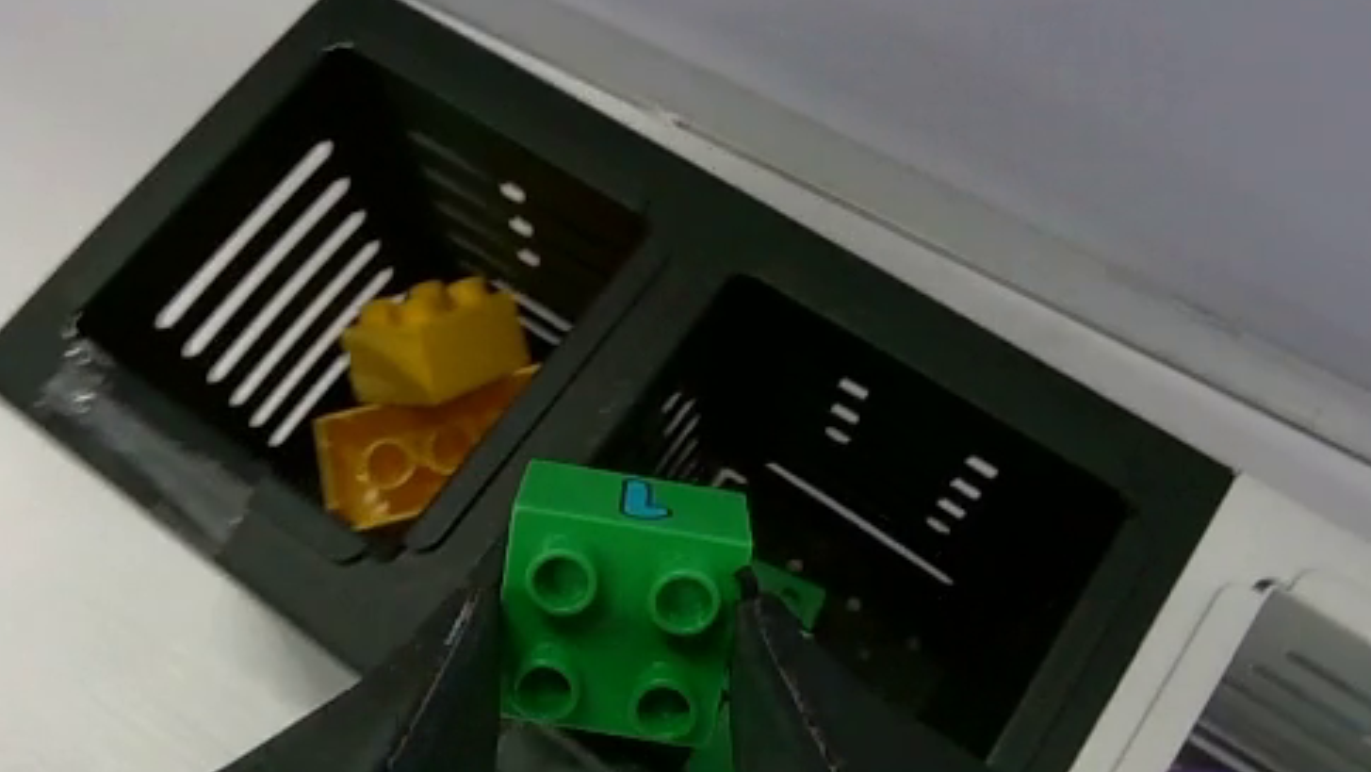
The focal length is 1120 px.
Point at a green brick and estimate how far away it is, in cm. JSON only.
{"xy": [626, 592], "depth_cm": 14.3}
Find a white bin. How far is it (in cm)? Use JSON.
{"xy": [1358, 680], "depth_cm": 17.4}
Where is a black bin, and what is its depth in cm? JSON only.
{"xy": [227, 267], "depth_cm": 22.3}
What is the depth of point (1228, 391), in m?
0.332
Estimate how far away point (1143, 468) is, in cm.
17.5
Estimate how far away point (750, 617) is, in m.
0.130
